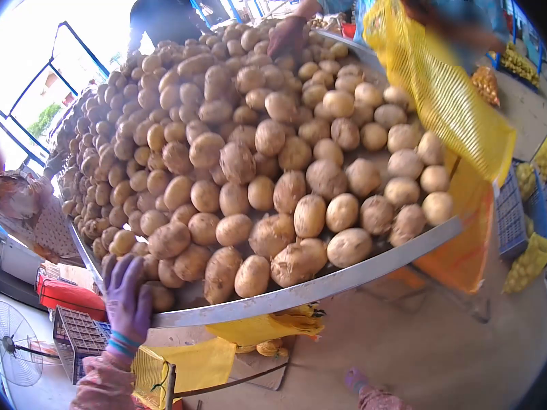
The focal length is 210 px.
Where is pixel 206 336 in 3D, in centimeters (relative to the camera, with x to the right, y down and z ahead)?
(-35.5, 71.5, 93.7)

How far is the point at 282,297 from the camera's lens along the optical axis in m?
0.235

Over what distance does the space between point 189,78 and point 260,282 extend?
18.10 inches

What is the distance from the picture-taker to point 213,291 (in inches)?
10.87

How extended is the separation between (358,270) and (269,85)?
0.375 m

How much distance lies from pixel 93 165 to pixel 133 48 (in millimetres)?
1124

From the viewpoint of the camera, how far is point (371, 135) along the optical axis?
0.322 m

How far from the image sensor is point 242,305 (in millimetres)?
242

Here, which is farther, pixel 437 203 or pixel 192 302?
pixel 192 302

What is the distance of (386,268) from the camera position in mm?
221

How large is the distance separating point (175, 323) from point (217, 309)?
0.081 meters

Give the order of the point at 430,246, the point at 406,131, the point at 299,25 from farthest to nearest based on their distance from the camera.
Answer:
the point at 299,25
the point at 406,131
the point at 430,246

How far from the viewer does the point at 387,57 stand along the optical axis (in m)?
0.290

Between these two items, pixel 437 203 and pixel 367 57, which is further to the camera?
pixel 367 57

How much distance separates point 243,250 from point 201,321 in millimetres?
132

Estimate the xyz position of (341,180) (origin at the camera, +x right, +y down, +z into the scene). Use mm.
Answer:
(97, -35, 289)

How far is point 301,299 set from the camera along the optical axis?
0.752ft

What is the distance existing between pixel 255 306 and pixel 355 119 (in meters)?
0.340

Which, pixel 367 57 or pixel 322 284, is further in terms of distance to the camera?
pixel 367 57

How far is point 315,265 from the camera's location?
26.5 cm

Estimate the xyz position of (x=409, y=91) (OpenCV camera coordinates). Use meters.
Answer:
(0.261, -0.214, 0.297)

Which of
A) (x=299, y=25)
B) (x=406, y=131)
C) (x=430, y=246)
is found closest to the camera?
(x=430, y=246)

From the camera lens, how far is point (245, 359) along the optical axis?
2.773ft
